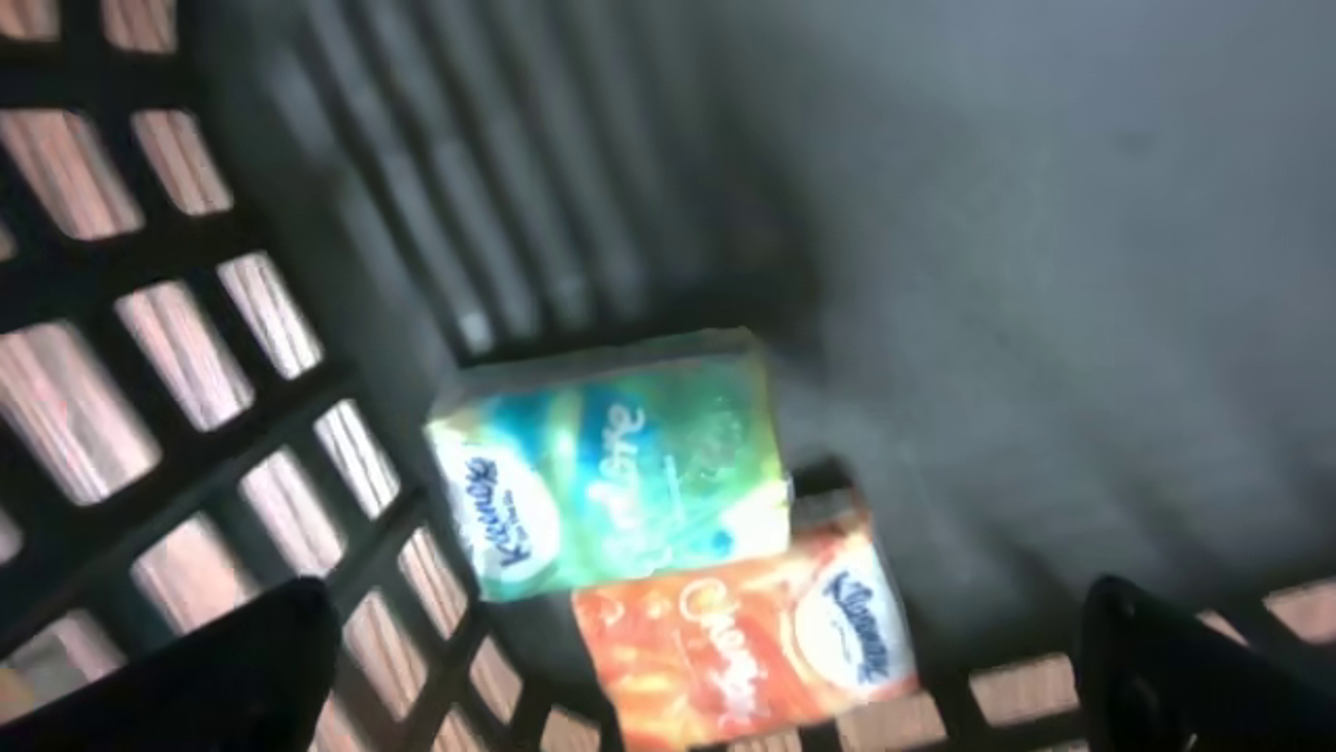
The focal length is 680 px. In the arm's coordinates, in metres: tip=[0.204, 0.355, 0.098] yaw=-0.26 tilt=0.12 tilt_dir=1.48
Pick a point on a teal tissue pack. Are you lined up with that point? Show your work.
Teal tissue pack: pixel (608, 485)
Spot straight below the gripper: (672, 458)
Gap right in the image ≈ -0.013 m
Gap up in the image ≈ -0.006 m
Image right, in the arm's axes = (cos(yaw), sin(yaw)) = (cos(-0.26), sin(-0.26)) = (0.966, -0.257)
Image up, in the arm's axes = (-sin(yaw), cos(yaw)) = (0.257, 0.966)
Move = gap right · image right + gap up · image up = -0.013 · (0.966, -0.257) + (-0.006) · (0.257, 0.966) = (-0.014, -0.002) m
Goal = tip + move = (0.204, 0.355) + (-0.014, -0.002) = (0.190, 0.353) m
Length of the move = √((-0.014)² + (-0.002)²) = 0.014 m
Lined up (within 0.02 m)? 0.014 < 0.02, so yes
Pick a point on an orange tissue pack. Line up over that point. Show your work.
Orange tissue pack: pixel (742, 638)
Spot straight below the gripper: (672, 458)
Gap right in the image ≈ 0.017 m
Gap up in the image ≈ -0.045 m
Image right, in the arm's axes = (cos(yaw), sin(yaw)) = (cos(-0.26), sin(-0.26)) = (0.966, -0.257)
Image up, in the arm's axes = (-sin(yaw), cos(yaw)) = (0.257, 0.966)
Move = gap right · image right + gap up · image up = 0.017 · (0.966, -0.257) + (-0.045) · (0.257, 0.966) = (0.005, -0.048) m
Goal = tip + move = (0.204, 0.355) + (0.005, -0.048) = (0.209, 0.307) m
Length of the move = √(0.005² + (-0.048)²) = 0.048 m
Lined up before moving (within 0.02 m)? 0.048 ≥ 0.02, so no
